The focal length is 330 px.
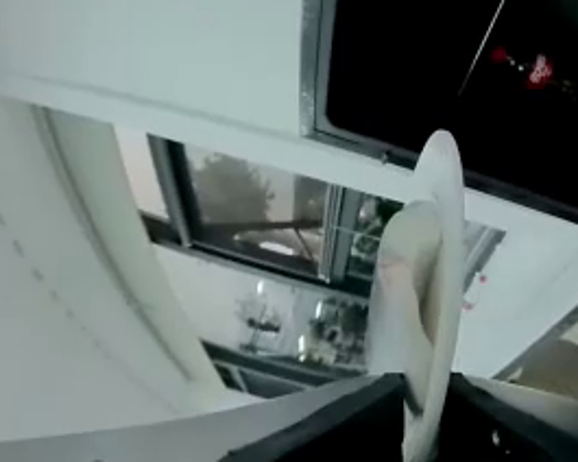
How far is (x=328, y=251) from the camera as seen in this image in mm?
1539

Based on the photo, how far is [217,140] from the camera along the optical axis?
942 mm

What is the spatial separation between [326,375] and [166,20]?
109.49 inches

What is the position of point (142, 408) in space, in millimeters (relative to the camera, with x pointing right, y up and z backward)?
(-1728, -1915, -3634)

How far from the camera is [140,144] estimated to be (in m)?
1.516

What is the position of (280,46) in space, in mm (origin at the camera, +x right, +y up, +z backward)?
(-41, 402, -701)

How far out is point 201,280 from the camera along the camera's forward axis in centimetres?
215.9

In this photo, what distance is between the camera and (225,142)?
93.4 centimetres

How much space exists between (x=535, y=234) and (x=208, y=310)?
220.4 centimetres

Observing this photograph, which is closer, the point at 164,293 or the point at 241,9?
the point at 241,9

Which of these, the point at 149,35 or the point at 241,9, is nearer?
the point at 241,9

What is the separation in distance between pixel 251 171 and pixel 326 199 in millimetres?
338

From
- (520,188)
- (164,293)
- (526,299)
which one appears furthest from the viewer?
(164,293)

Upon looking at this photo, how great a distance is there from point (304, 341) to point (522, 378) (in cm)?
180.0

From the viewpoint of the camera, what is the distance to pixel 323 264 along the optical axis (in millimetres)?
1624

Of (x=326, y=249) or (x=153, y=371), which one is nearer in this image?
(x=326, y=249)

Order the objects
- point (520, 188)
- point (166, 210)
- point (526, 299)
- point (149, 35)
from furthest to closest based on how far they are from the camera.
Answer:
point (166, 210)
point (526, 299)
point (149, 35)
point (520, 188)

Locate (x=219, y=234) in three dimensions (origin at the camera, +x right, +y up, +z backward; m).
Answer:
(-0.362, -0.017, -1.811)

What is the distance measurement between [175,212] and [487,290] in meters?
1.499

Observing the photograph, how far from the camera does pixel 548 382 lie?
601 millimetres

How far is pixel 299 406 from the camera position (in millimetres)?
91

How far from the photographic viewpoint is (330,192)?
1.288m

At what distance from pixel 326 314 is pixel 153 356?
2.209 metres
